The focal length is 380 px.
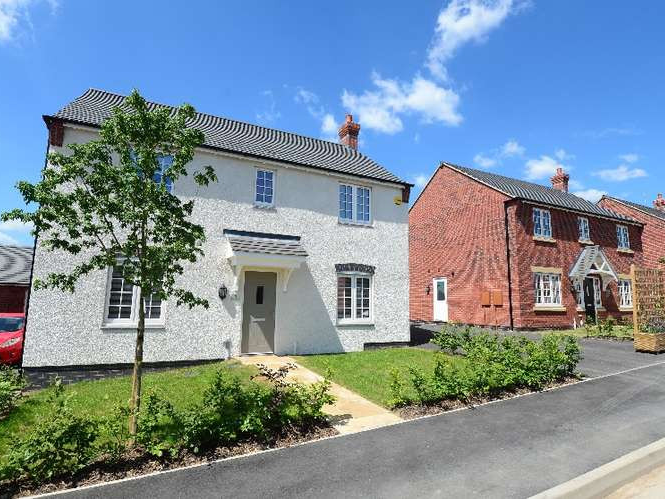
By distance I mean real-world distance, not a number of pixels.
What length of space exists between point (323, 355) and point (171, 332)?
16.6 feet

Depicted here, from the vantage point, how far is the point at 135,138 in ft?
20.0

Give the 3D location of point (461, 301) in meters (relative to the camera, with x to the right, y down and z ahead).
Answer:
(8.03, 3.23, 23.39)

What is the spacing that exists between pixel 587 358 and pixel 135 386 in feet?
46.6

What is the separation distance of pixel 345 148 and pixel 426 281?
1232 cm

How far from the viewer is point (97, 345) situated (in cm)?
1056

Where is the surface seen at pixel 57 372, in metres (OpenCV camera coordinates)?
(-7.33, 3.28, 10.14)

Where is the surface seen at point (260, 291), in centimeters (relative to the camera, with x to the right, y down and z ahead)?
(-246, 144, 1297)

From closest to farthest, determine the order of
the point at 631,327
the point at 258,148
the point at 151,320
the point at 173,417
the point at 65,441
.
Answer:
the point at 65,441
the point at 173,417
the point at 151,320
the point at 258,148
the point at 631,327

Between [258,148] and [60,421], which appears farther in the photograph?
[258,148]

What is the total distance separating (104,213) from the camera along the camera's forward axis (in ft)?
19.2

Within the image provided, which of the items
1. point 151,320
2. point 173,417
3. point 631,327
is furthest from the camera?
point 631,327

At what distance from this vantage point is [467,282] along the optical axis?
2325cm

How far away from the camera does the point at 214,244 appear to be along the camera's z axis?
12.3 m

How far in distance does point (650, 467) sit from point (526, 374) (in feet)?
12.7

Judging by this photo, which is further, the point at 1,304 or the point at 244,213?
the point at 1,304

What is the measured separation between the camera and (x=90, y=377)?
10127mm

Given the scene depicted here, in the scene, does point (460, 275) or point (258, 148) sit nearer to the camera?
point (258, 148)

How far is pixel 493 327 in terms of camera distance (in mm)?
21224

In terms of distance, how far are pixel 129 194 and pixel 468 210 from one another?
2189cm

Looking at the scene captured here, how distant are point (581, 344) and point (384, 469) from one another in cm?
1505

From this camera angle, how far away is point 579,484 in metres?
4.61

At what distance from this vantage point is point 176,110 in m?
6.66
